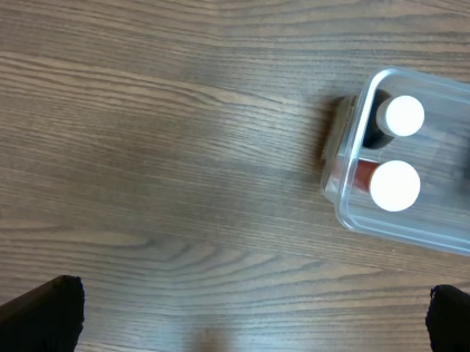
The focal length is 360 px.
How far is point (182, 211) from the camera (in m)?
0.371
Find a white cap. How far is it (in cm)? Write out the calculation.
Pixel: (394, 183)
Endpoints: (395, 160), (395, 211)
Size in pixels = 211 - 160 = 51 px
Physical size ≈ 3.4 cm
Depth = focal length · physical size / size in pixels = 360 · 3.4 / 51 = 24.0 cm
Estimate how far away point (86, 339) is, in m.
0.373
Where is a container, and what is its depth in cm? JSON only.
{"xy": [449, 150], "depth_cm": 39.1}
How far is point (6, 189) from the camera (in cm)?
35.3
